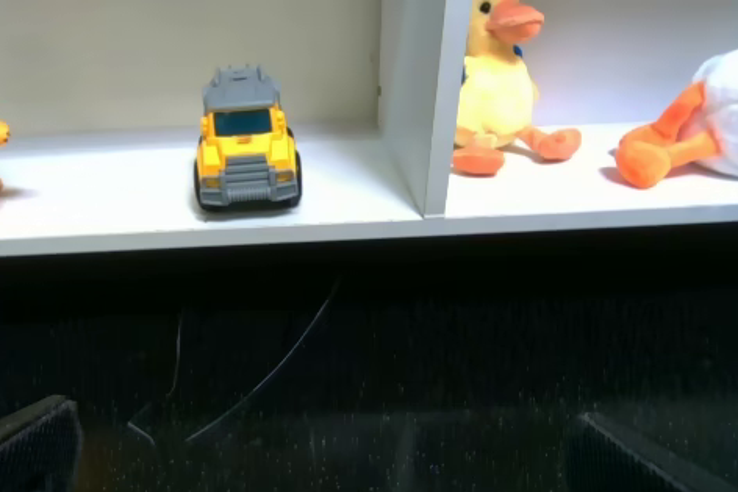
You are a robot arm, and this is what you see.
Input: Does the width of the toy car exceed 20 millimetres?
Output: Yes
